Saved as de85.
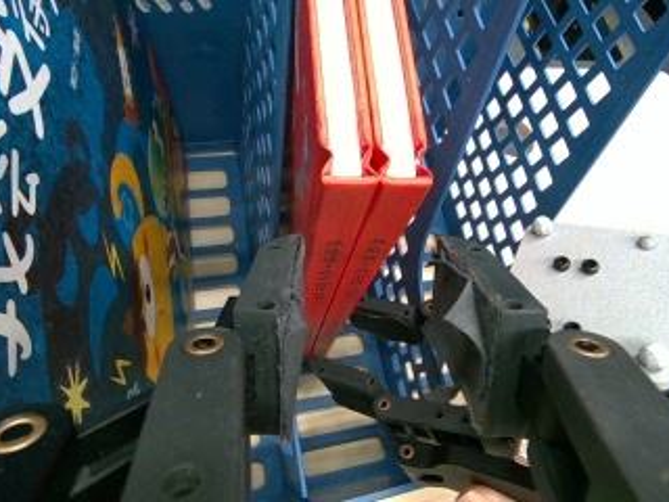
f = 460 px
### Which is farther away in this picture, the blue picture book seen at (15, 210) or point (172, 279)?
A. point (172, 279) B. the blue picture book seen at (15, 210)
A

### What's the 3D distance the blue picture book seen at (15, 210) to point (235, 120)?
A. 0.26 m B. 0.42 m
A

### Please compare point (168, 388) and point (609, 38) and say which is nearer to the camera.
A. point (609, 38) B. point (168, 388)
B

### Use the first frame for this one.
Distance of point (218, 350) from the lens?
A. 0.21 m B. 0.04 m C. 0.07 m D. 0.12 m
C

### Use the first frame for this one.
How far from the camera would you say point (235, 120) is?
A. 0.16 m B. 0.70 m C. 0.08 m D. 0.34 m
D

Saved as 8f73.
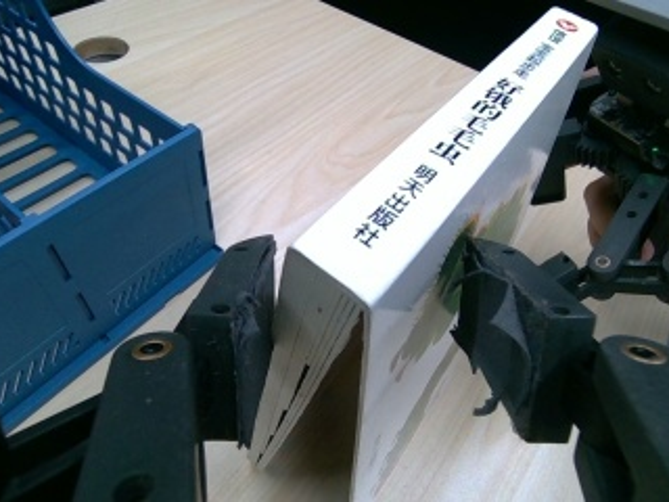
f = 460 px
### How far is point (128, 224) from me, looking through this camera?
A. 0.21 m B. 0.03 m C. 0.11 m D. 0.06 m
A

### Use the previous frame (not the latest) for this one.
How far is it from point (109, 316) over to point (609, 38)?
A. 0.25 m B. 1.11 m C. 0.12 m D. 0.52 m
A

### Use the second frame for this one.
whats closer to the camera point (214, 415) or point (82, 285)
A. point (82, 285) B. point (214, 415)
B

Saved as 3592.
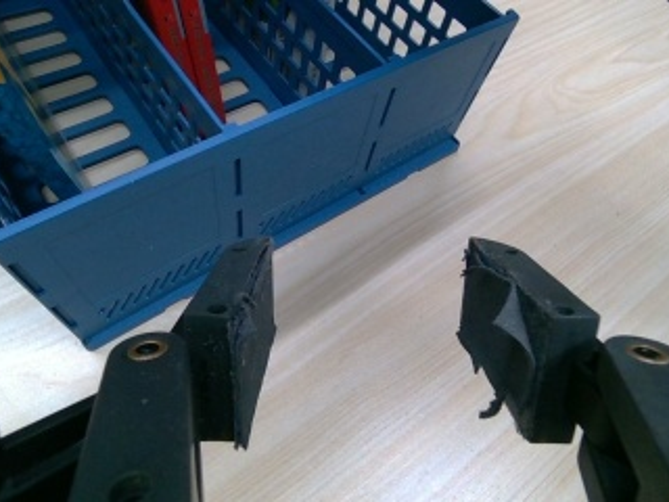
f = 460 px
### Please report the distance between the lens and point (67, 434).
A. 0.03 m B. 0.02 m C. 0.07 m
C

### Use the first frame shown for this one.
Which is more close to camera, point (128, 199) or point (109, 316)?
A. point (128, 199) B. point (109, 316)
B

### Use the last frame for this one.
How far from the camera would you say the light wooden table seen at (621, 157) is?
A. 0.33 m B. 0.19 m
A

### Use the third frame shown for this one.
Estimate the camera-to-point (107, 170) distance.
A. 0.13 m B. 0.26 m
B

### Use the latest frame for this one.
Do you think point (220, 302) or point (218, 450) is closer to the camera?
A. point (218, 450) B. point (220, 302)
B

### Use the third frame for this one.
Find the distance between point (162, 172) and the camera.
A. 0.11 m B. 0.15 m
B

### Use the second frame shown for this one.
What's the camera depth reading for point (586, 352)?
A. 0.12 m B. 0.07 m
B

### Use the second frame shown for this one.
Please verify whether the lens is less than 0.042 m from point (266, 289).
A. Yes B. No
B

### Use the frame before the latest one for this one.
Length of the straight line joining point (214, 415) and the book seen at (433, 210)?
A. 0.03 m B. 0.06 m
B

